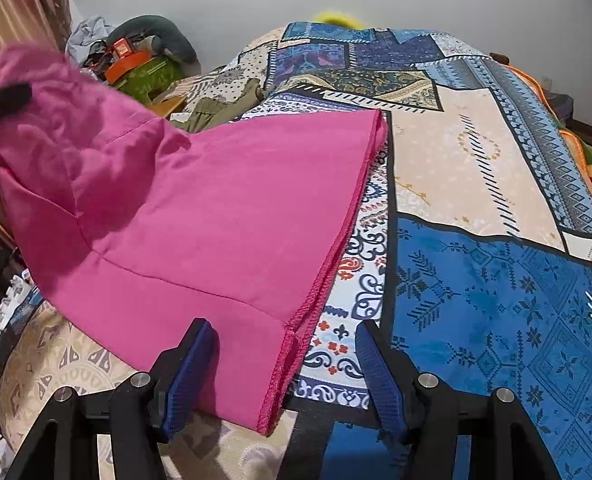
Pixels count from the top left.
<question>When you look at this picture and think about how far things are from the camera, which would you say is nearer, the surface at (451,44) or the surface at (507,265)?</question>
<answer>The surface at (507,265).</answer>
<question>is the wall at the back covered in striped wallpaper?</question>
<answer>No, the wall at the back is plain grey with no stripes.</answer>
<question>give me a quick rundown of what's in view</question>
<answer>A piece of pink fabric with stitched edges is partly lifted over a bed-like surface covered in a patchwork-print cloth. Two black gripper fingers with blue pads are at the bottom, and there's a pile of mixed items at the upper left. A plain grey wall is behind it all.</answer>
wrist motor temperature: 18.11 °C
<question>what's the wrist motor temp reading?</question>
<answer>18.11 °C</answer>
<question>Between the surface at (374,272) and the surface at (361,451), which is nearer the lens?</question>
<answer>The surface at (361,451).</answer>
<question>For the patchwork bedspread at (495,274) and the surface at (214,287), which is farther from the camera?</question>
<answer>The patchwork bedspread at (495,274).</answer>
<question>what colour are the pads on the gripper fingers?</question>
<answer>The pads are blue.</answer>
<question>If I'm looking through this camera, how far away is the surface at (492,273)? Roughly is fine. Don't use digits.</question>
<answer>Six inches.</answer>
